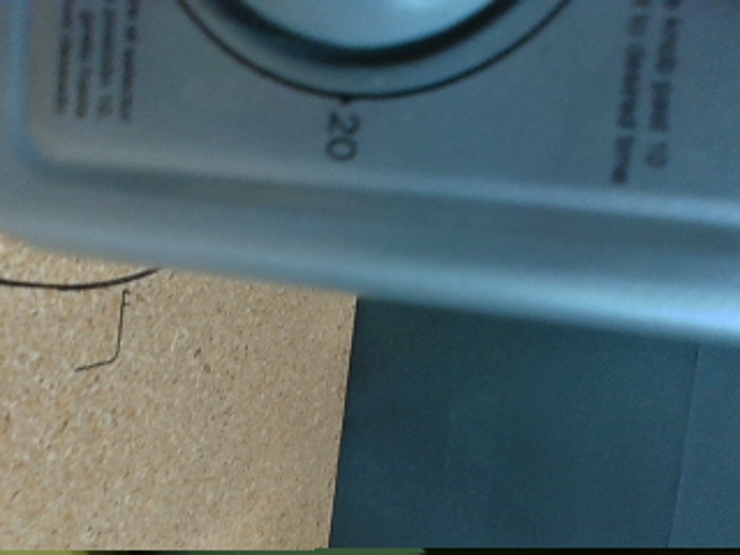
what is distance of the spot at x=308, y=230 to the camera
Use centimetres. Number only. 6.3
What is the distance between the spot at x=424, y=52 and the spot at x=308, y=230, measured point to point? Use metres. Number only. 0.018
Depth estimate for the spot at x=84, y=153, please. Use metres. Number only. 0.068
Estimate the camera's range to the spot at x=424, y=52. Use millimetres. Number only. 60
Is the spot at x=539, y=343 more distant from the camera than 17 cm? yes
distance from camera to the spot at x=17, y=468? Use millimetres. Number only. 187
